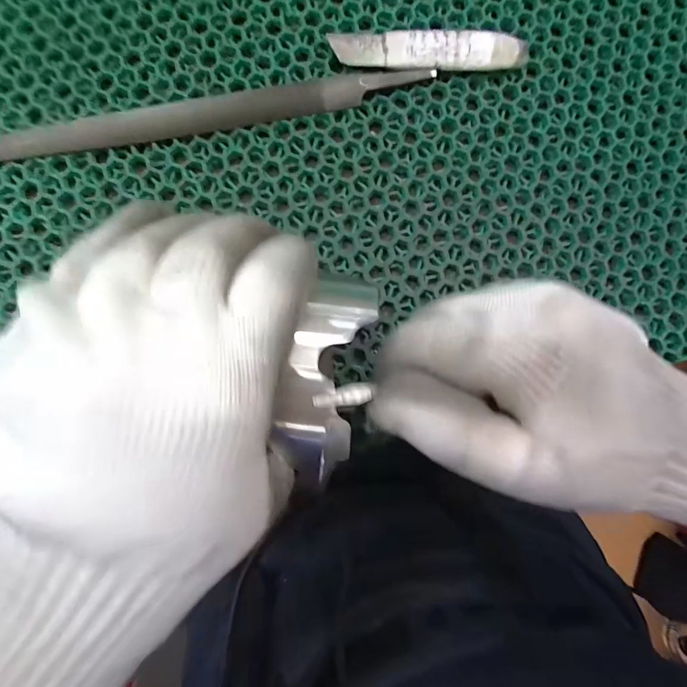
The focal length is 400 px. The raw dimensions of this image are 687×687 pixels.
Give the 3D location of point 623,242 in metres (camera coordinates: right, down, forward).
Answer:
(0.165, -0.060, 0.236)

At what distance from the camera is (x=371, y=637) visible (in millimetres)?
250

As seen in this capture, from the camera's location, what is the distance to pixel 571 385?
11.6 cm

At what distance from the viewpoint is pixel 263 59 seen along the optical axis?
0.233 m

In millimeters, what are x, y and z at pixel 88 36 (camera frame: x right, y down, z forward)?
(-146, -175, 229)

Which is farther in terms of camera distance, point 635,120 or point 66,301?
point 635,120

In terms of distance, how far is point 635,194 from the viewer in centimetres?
23.7

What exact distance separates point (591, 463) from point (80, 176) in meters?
0.273

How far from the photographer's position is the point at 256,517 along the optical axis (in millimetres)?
118

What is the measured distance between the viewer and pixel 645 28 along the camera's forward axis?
0.803 ft

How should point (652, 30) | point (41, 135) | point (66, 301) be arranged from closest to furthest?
point (66, 301), point (41, 135), point (652, 30)

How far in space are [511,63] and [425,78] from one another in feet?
0.168

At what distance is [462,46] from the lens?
0.750 feet

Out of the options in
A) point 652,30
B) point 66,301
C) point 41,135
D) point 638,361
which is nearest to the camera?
point 66,301

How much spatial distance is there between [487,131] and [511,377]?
181 mm

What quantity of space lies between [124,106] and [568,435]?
0.889 feet

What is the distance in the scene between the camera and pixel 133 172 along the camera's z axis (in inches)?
8.82

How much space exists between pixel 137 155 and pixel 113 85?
0.044 metres

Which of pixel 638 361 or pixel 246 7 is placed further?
pixel 246 7

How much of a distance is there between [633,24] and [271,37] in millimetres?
220

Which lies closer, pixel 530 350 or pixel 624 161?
pixel 530 350

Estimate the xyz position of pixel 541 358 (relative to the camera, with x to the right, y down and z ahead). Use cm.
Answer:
(5.8, 0.4, 11.7)

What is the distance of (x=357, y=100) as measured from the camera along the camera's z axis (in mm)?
229
